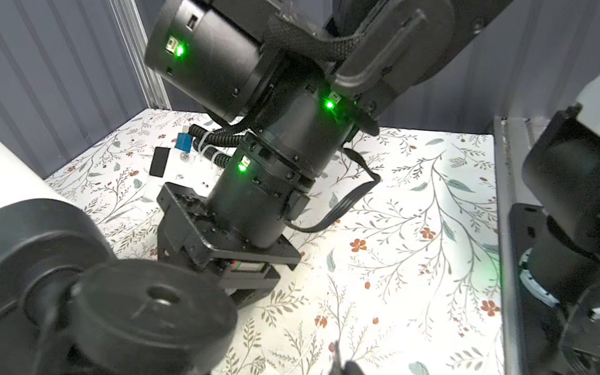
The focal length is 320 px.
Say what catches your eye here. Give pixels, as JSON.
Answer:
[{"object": "corner wheel", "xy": [150, 302]}]

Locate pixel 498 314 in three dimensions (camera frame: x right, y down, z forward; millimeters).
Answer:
(173, 105, 301)

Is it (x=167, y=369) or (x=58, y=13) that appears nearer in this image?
(x=167, y=369)

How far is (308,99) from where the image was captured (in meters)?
0.191

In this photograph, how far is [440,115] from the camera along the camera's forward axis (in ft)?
1.934

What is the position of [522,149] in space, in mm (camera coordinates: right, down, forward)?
(307, -49, 487)

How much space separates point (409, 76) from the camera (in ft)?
0.545

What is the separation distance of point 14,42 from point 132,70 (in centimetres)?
24.8

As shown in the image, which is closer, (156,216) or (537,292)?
(537,292)

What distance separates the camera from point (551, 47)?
0.483 meters

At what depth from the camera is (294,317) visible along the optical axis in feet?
1.023

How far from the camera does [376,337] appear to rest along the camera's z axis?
0.292 meters

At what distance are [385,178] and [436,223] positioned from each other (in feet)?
0.309

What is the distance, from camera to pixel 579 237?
0.240 m

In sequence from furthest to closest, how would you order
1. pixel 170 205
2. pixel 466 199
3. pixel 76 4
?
pixel 76 4 > pixel 466 199 > pixel 170 205

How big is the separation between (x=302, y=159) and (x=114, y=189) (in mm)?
436

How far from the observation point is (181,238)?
0.186 m

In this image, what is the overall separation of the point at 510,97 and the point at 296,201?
0.484 m
